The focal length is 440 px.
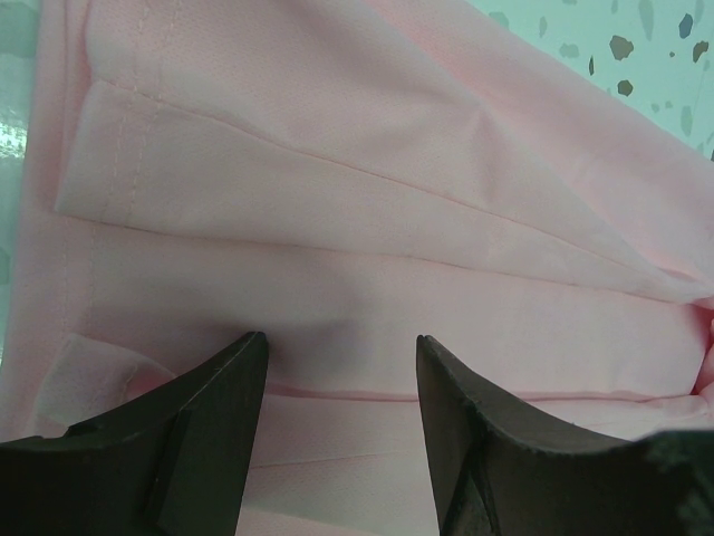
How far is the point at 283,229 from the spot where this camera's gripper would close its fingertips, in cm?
4.4

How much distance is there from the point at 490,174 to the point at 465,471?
0.142 meters

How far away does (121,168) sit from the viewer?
0.122m

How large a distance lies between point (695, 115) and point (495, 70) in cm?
17.5

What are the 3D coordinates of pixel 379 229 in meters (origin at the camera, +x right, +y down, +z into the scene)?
(0.006, -0.016, 0.169)

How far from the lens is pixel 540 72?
0.654 ft

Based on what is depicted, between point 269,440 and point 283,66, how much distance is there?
0.131 m

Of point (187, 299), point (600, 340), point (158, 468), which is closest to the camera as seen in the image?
point (158, 468)

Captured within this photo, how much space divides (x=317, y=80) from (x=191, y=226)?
0.065m

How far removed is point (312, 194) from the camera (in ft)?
0.505

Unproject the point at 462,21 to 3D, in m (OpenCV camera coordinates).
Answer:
(0.040, -0.102, 0.176)

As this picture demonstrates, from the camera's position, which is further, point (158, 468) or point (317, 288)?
point (317, 288)

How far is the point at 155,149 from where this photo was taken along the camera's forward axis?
0.127 metres

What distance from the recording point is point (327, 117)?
0.500 feet

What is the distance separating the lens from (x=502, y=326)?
0.689ft

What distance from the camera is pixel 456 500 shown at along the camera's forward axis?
0.290ft

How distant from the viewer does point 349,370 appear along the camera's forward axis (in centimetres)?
17.2

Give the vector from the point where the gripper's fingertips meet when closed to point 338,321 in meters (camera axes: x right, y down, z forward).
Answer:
(-0.002, -0.006, 0.019)

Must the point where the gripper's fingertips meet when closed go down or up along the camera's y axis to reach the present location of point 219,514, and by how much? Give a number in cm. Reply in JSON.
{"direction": "down", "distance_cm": 3.1}

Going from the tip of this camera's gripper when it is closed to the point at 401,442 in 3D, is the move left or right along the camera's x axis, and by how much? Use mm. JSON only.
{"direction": "right", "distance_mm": 24}

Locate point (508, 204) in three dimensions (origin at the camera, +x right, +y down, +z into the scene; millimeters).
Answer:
(66, -30, 198)

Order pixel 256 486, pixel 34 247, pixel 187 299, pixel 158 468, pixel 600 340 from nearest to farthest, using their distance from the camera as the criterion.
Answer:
pixel 158 468, pixel 34 247, pixel 187 299, pixel 256 486, pixel 600 340

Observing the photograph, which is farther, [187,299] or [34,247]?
[187,299]

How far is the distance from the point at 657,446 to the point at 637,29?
0.897ft

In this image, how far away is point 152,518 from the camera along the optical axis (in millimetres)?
67

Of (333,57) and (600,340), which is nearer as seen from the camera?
(333,57)

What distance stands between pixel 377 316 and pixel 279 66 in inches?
3.84
